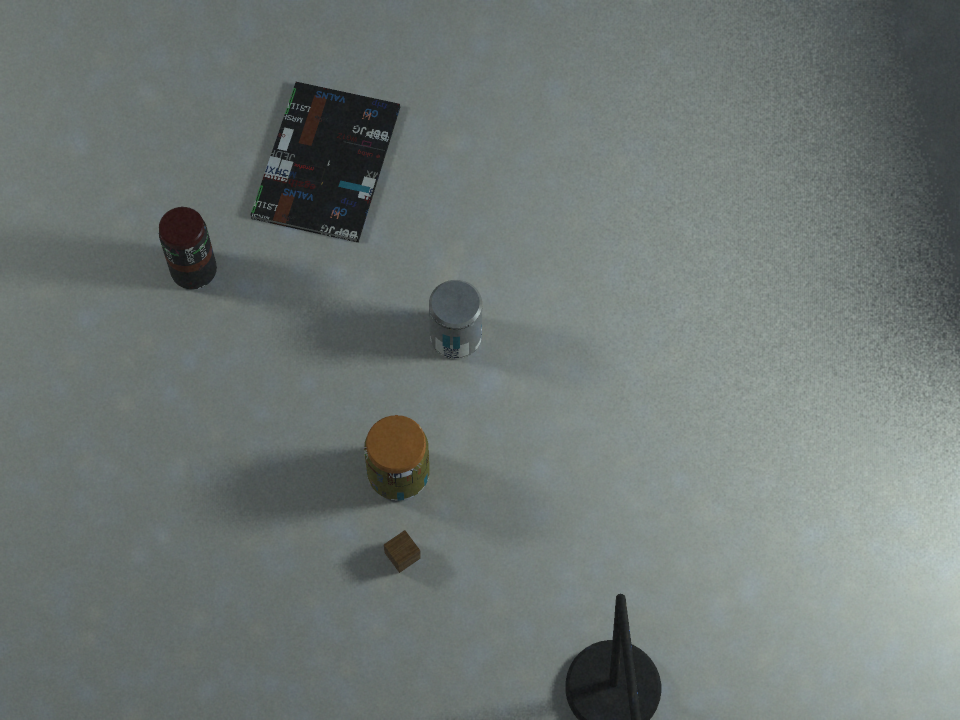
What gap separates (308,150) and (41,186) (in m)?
0.399

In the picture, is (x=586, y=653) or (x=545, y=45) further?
(x=545, y=45)

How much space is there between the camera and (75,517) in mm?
2506

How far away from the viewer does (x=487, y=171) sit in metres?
2.740

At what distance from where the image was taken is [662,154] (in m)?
2.755

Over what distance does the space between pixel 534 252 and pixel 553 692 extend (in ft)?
2.146

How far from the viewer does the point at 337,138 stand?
2749 millimetres

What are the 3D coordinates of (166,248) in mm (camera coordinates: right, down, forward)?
(-436, -155, 2550)

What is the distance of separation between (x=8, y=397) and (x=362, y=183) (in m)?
0.597

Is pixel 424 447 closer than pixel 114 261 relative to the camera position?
Yes

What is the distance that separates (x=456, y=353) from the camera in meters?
2.590

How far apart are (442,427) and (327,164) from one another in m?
0.454

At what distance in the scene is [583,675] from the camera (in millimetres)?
2402

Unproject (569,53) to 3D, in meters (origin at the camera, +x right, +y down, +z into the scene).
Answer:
(0.138, -0.473, 2.829)

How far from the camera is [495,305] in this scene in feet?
8.683

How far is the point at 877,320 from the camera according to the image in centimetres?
264.2

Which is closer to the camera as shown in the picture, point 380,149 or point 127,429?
point 127,429
